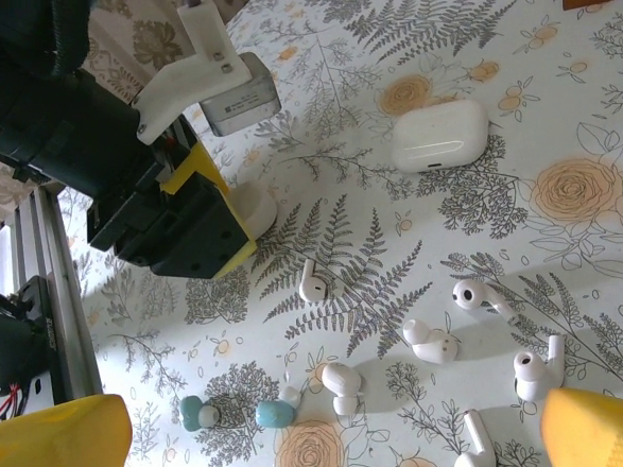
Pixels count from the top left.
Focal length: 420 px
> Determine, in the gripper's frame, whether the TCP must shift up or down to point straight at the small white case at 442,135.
up
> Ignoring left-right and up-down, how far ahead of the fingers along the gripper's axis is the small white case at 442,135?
7.3 inches
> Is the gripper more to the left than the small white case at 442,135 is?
yes
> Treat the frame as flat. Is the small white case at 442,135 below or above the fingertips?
above
